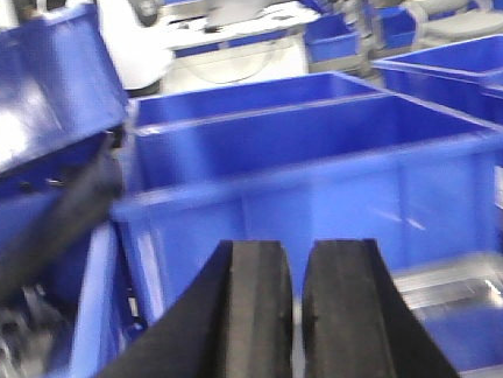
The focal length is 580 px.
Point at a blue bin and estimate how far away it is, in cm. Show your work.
Location: (390, 169)
Opposite edges: (122, 231), (496, 152)
Span in the image = sqrt((496 - 122)^2 + (231 - 152)^2) = 382 px
Real span ≈ 46.1 cm
Distance = focal length * real span / span in the image = 580 * 46.1 / 382 = 70.0 cm
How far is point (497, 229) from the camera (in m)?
0.74
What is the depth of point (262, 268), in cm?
10.7
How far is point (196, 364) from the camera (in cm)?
7.9
